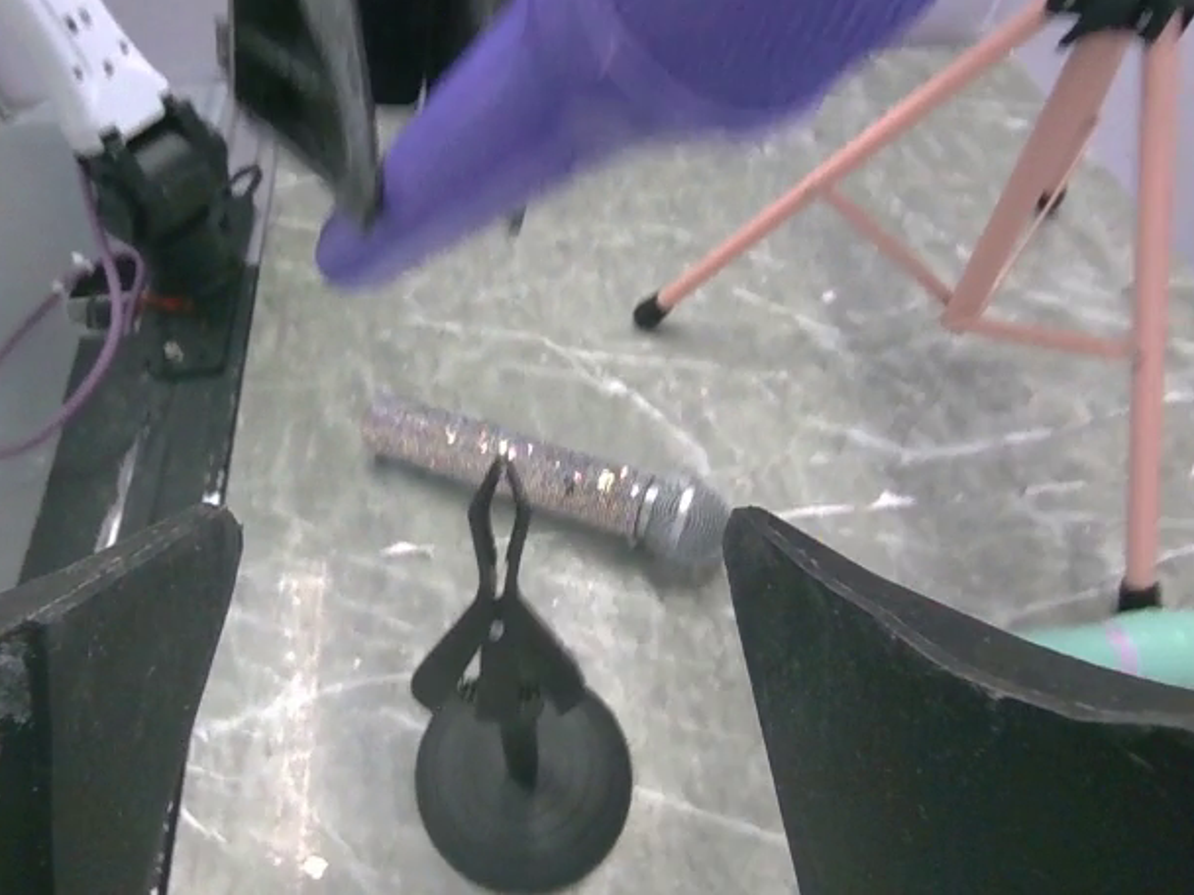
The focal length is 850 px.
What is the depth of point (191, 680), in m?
0.130
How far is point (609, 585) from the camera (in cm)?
50.0
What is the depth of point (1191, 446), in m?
0.536
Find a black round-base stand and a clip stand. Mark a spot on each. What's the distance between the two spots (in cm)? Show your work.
Black round-base stand: pixel (525, 835), depth ≈ 41.1 cm
Clip stand: pixel (525, 756), depth ≈ 41.1 cm
Difference in the image plane ≈ 3.9 cm
Depth difference = 41.1 − 41.1 = 0.0 cm
Distance = √(difference in the image plane² + depth difference²) = √(3.9² + 0.0²) = 3.9 cm
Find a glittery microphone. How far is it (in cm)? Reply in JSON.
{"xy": [662, 513], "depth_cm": 47.6}
